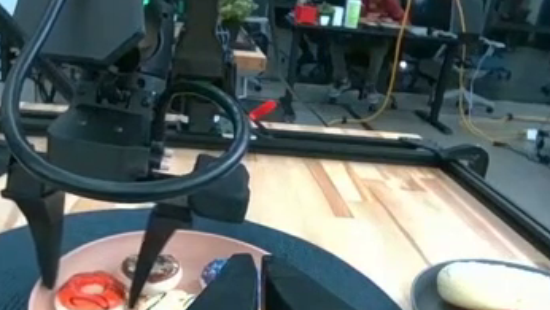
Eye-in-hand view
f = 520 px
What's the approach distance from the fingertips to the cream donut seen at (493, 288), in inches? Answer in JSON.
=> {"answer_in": 9.5}
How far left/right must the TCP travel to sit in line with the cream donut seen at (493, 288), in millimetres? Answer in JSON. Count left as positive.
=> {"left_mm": -193}
